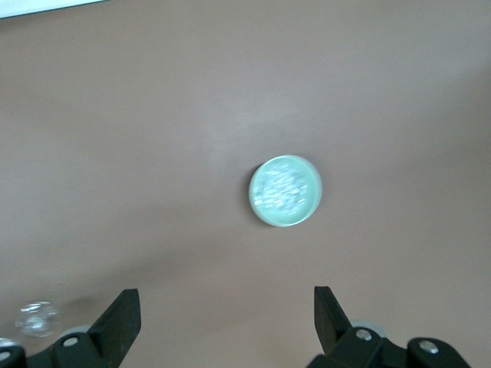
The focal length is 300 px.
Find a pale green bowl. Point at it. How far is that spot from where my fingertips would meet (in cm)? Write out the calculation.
Where the fingertips would meet: at (227, 293), depth ≈ 16.4 cm
Pale green bowl: at (304, 179), depth ≈ 59.2 cm
Forward = object depth - fingertip depth = 59.2 - 16.4 = 42.8 cm
Right of the fingertips ≈ 12.4 cm
Down from the fingertips ≈ -7.1 cm
Straight-line distance = √(forward² + right² + down²) = √(42.8² + 12.4² + (-7.1)²) = 45.1 cm
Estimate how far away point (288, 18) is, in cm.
59.4
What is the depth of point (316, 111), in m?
0.617
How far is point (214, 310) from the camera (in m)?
0.613
